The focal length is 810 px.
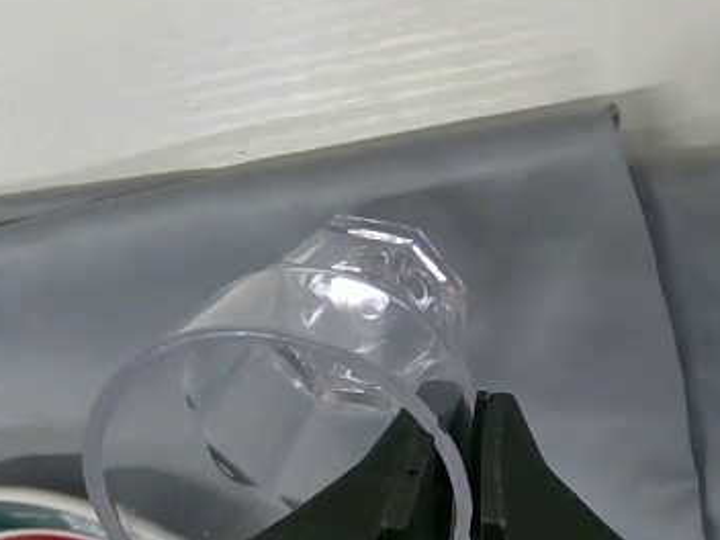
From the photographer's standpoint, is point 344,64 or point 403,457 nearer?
point 403,457

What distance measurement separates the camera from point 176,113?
22.6cm

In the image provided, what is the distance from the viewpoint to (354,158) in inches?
8.20

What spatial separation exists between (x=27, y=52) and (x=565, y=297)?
6.34 inches

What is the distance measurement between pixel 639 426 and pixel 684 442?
0.47 inches

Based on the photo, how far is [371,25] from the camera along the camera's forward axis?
0.20 metres

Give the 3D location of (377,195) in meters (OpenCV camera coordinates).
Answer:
(0.005, -0.019, 0.207)

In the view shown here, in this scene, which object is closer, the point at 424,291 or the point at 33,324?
the point at 424,291

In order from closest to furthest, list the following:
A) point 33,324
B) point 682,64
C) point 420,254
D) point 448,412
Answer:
point 448,412
point 682,64
point 420,254
point 33,324

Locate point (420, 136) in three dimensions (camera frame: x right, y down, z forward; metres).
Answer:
(0.015, -0.033, 0.202)

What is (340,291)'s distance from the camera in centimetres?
18.3

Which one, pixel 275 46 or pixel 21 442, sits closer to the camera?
pixel 275 46

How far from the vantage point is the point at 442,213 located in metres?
0.20

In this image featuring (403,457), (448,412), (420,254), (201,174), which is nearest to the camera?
(403,457)

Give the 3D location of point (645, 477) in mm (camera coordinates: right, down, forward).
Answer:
(73, 53, 196)

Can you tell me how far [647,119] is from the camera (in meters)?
0.18

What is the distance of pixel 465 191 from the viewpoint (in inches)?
7.79

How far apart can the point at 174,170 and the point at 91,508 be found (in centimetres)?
10.4

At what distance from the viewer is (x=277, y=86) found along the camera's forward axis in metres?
0.21

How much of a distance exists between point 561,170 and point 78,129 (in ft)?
0.44

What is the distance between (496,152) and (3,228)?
0.482 feet

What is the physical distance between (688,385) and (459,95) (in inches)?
3.57

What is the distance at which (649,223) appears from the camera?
0.18 metres
